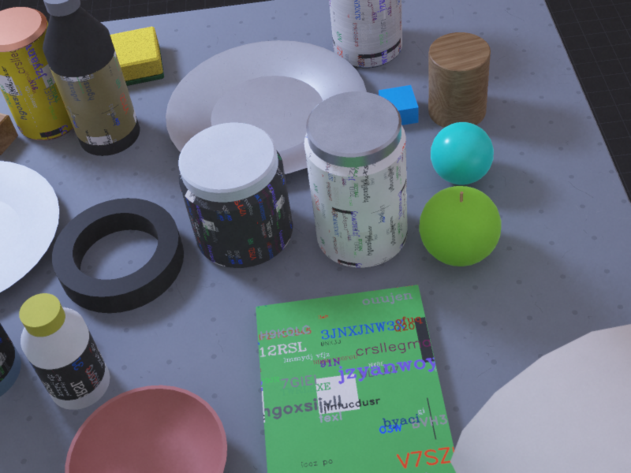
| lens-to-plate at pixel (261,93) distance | 94.3 cm. |
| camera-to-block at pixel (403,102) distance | 89.0 cm. |
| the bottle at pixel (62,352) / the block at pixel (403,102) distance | 41.2 cm. |
